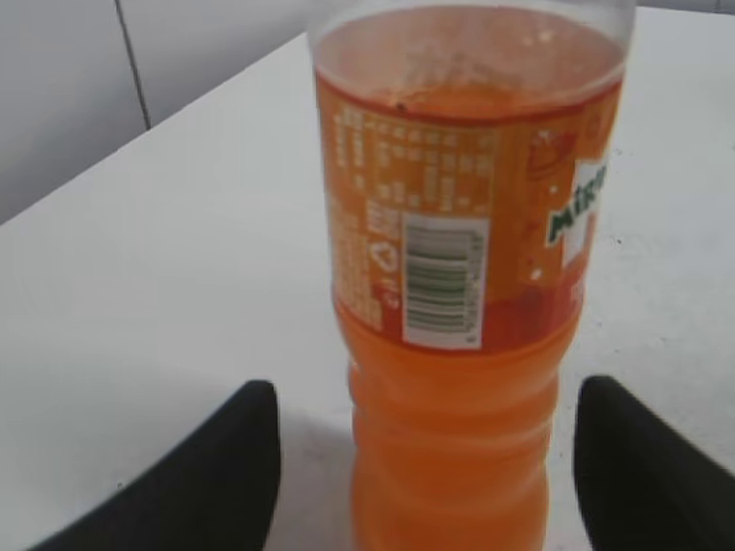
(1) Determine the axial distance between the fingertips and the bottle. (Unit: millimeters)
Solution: Around 7 mm.
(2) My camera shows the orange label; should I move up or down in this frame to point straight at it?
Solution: Up.
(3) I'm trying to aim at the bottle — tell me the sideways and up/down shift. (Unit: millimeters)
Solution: Left by 0 mm, up by 26 mm.
